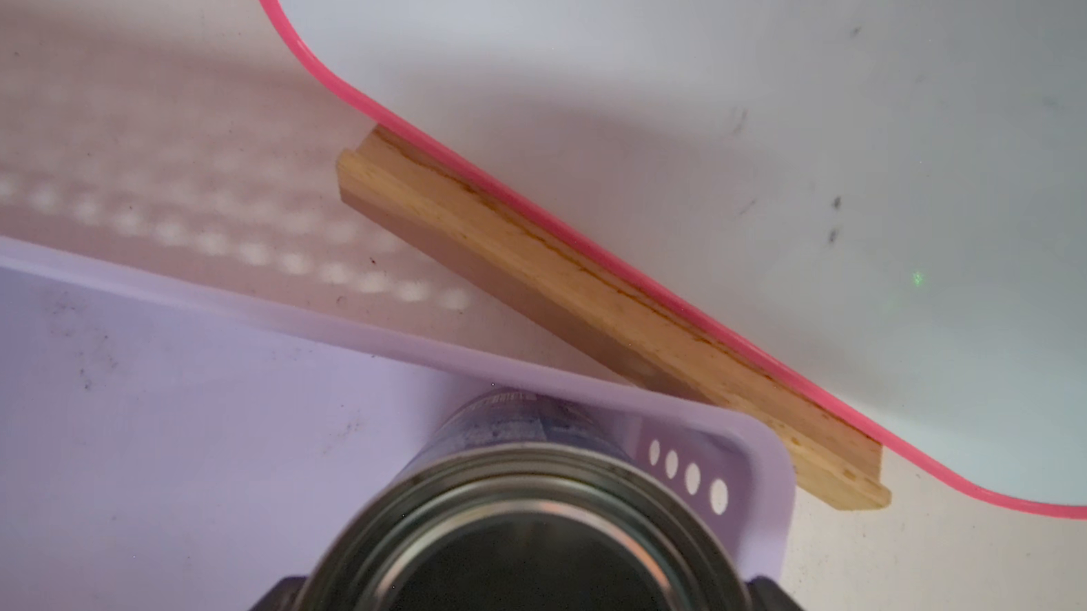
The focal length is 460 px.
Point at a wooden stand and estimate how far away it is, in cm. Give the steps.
Pixel: (610, 330)
Opposite edges: (343, 153), (891, 495)
Size in the image = sqrt((891 - 343)^2 + (495 - 153)^2) = 646 px
Physical size: about 18.9 cm
Distance = focal length * physical size / size in the image = 460 * 18.9 / 646 = 13.5 cm
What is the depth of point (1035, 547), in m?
0.217
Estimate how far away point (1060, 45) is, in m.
0.065
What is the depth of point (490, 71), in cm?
10.8
